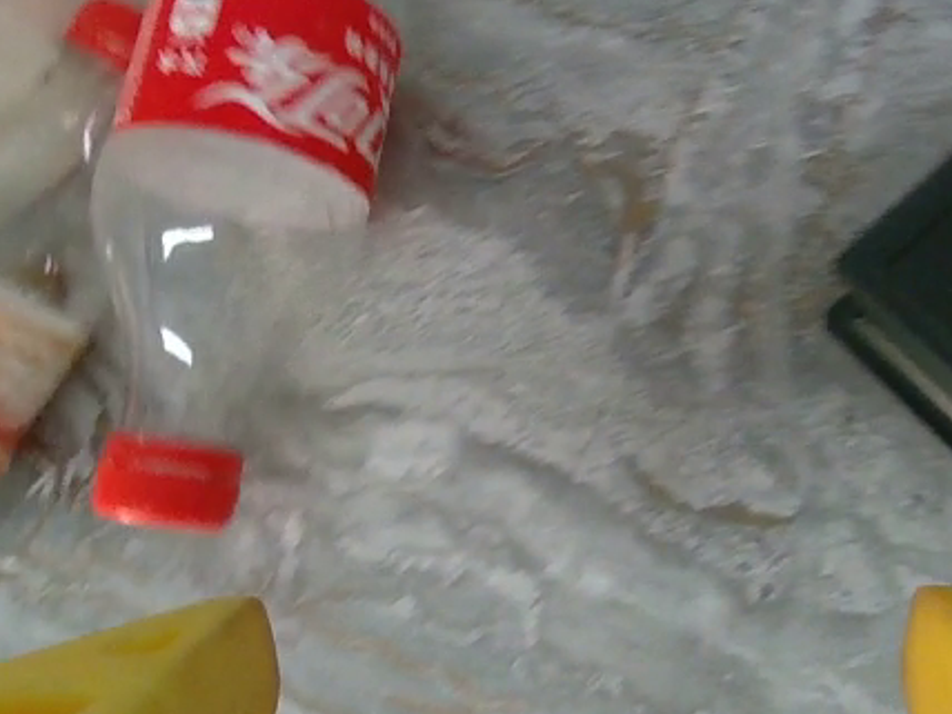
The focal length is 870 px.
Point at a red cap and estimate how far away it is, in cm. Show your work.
Pixel: (165, 483)
Opposite edges: (162, 526), (173, 440)
Size in pixels = sqrt((173 - 162)^2 + (526 - 440)^2) = 87 px
Real size: about 1.9 cm
Depth = focal length * real size / size in pixels = 870 * 1.9 / 87 = 19.0 cm
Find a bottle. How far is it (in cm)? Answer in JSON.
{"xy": [254, 105], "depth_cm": 19.4}
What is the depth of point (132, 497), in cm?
19.4
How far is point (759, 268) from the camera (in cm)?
21.2
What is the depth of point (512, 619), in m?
0.20
